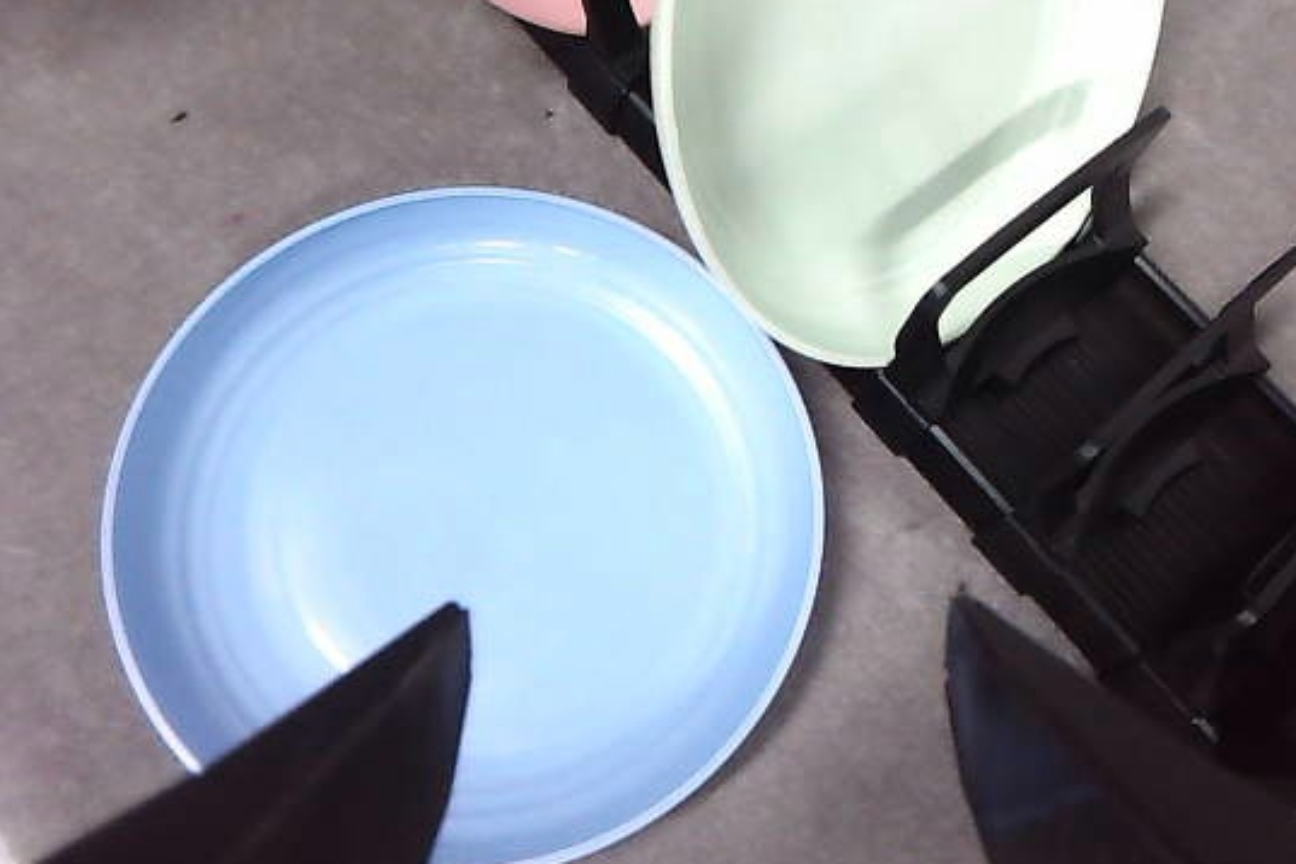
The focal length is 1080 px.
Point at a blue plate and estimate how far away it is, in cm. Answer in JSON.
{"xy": [491, 401], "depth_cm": 34.2}
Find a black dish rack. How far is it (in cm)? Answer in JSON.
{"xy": [1227, 558], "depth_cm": 35.3}
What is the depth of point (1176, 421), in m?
0.355
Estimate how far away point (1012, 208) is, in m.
0.375
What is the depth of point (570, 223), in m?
0.346
